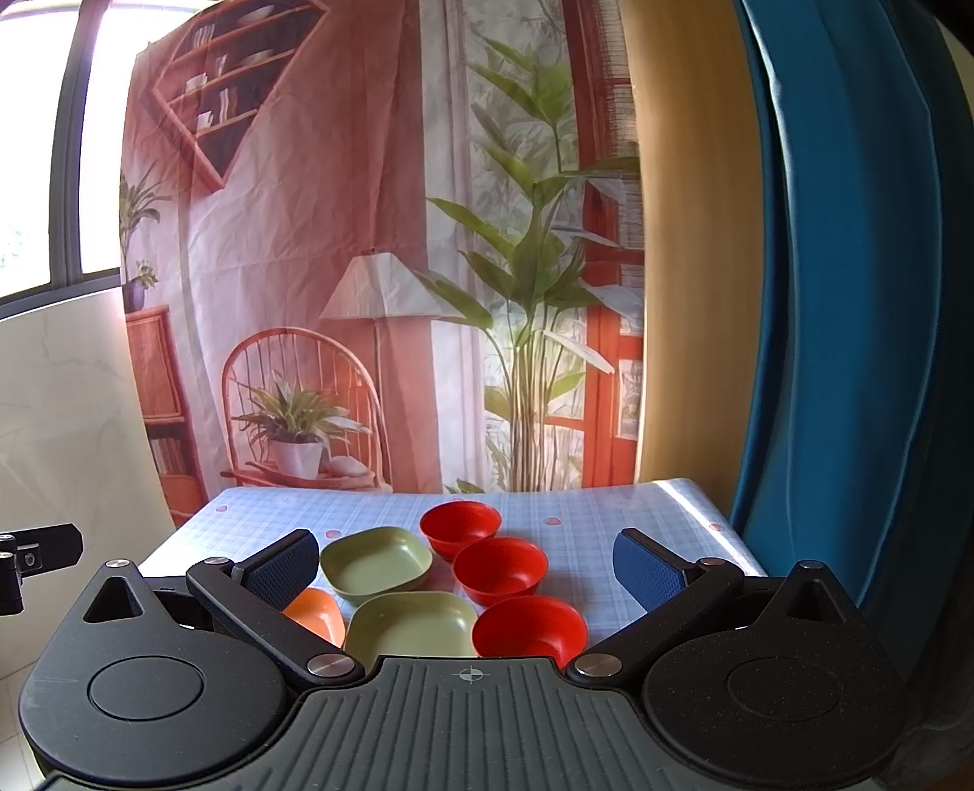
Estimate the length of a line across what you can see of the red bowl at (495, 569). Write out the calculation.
Physical span ≈ 11.7 cm
Opposite edges: (457, 581), (545, 555)
Apparent span = √((545 - 457)² + (581 - 555)²) = 92 px
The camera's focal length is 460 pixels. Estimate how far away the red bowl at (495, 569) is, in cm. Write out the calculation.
Distance from the camera = focal length × physical span / apparent span = 460 × 11.7 / 92 = 58.5 cm
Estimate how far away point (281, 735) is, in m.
0.04
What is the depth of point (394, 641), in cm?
48.9
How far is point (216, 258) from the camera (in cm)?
87.7
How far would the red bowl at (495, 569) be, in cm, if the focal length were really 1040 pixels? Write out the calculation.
Distance from the camera = focal length × physical span / apparent span = 1040 × 11.7 / 92 = 132.3 cm
